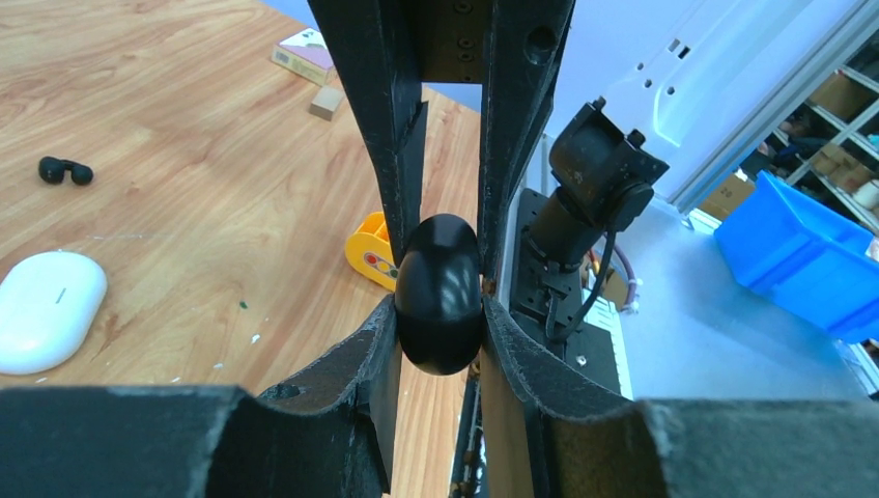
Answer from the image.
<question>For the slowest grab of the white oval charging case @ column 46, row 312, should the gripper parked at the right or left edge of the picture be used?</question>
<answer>right</answer>
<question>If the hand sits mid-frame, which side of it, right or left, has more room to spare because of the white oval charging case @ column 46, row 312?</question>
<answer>right</answer>
